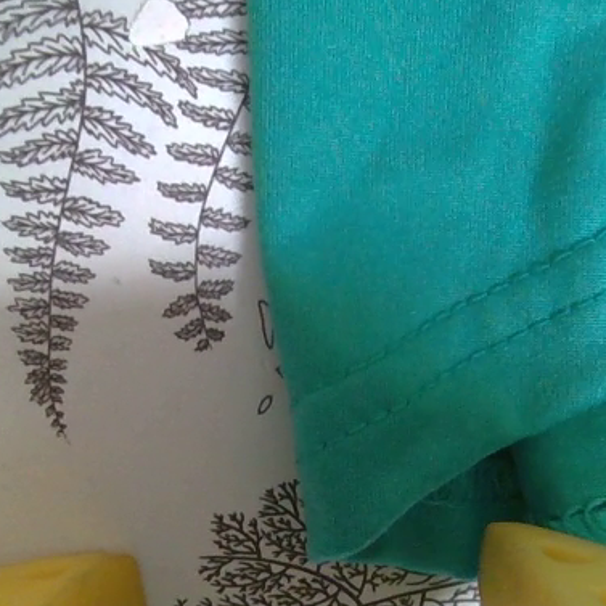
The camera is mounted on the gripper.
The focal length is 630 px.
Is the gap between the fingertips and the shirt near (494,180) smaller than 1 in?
no

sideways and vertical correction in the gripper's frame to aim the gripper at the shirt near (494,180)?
right 1.0 in / up 2.1 in

